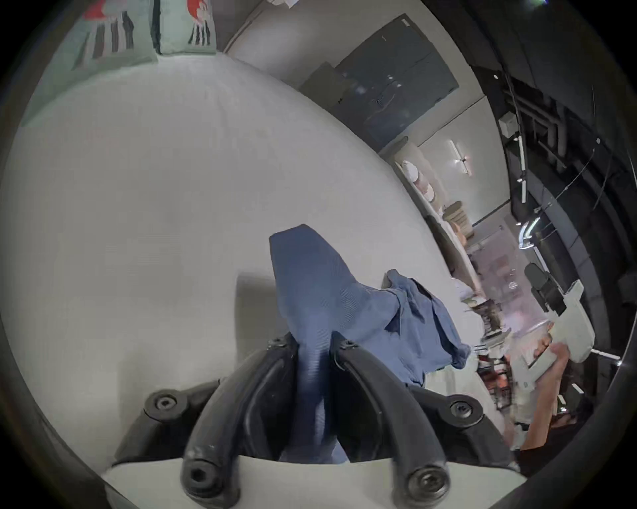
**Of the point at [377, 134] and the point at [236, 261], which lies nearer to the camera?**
point at [236, 261]

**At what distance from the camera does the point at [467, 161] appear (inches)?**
108.1

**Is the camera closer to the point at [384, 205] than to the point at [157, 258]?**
no

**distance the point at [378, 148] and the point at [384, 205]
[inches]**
109.7

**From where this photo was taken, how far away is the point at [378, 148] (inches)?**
107.3

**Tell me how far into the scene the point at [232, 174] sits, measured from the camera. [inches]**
8.3

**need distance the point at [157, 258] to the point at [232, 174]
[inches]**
5.7

